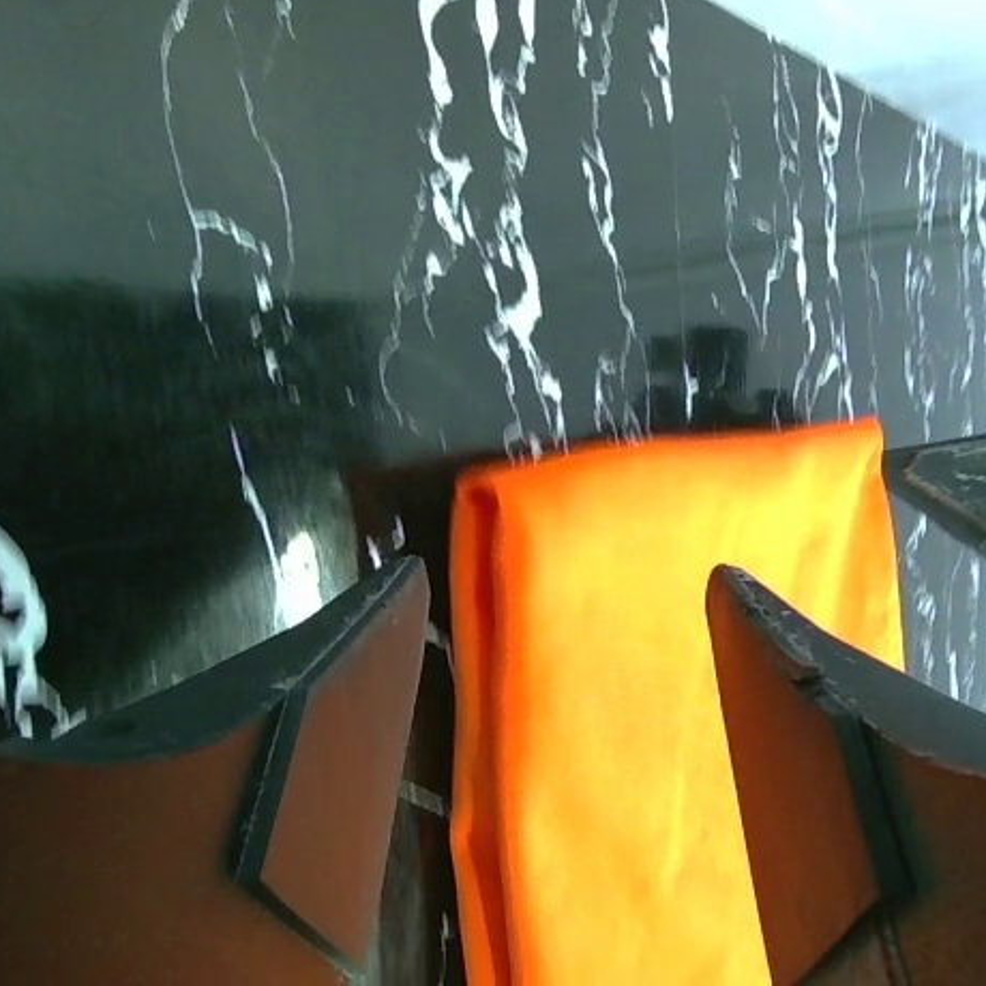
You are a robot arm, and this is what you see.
Question: fingertips to the orange cloth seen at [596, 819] under 5 centimetres? Yes or no?
Answer: no

